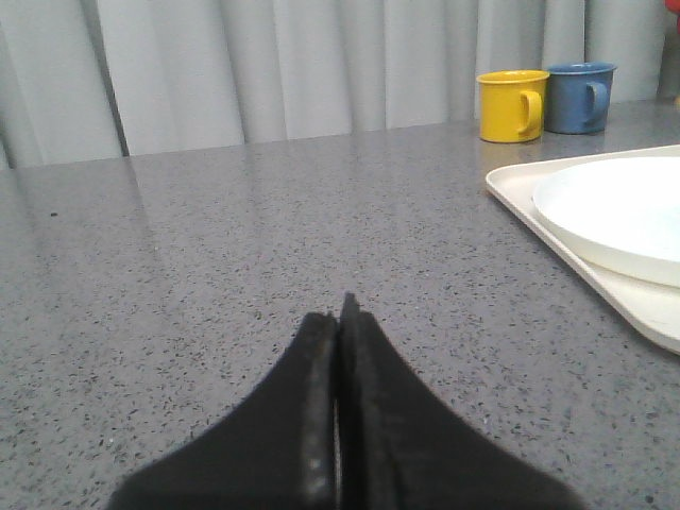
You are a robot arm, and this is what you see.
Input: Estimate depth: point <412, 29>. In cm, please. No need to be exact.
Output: 67
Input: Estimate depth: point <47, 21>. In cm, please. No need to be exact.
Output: 63
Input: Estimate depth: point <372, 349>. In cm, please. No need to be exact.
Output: 10
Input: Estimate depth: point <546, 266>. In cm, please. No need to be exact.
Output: 32
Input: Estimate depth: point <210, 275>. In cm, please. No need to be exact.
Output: 35
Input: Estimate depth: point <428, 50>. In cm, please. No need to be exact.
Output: 69
